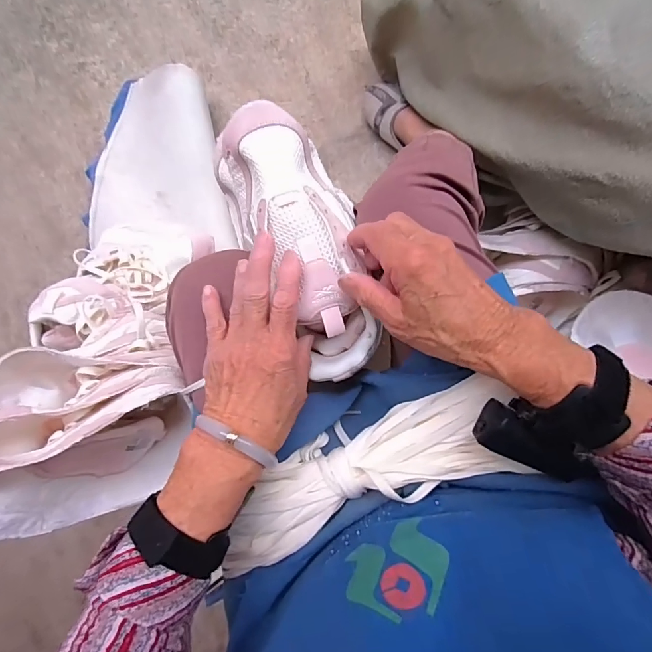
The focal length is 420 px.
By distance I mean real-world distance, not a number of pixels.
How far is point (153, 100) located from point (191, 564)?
752 mm

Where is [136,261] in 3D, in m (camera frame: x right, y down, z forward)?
(-0.267, -0.090, 0.587)

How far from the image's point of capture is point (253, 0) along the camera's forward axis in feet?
2.661

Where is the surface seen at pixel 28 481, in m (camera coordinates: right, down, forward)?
(-0.261, 0.137, 0.368)

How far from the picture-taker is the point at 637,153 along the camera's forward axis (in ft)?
1.338

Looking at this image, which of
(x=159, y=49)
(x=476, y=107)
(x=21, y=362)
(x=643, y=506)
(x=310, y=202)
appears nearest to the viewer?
(x=643, y=506)

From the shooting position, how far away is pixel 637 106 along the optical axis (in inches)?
15.87

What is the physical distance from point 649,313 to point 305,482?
0.500 m

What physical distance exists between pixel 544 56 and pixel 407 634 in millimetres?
552

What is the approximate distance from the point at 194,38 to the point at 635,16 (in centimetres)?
74.7

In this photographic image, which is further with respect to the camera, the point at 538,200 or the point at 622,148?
the point at 538,200

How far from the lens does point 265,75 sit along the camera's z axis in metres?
0.792

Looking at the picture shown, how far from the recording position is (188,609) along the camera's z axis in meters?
0.261

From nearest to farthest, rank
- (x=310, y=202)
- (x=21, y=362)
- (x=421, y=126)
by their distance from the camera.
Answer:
(x=310, y=202) → (x=21, y=362) → (x=421, y=126)

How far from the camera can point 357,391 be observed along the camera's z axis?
398 millimetres

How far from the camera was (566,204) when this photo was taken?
0.478 metres

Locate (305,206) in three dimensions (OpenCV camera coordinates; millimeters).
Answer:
(-16, -95, 330)

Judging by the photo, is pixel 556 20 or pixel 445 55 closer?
pixel 556 20

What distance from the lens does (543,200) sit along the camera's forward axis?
503 mm

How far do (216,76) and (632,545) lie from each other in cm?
92.9

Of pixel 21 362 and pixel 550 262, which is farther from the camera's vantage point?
pixel 550 262

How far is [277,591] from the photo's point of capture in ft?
1.119

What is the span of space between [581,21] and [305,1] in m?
0.566
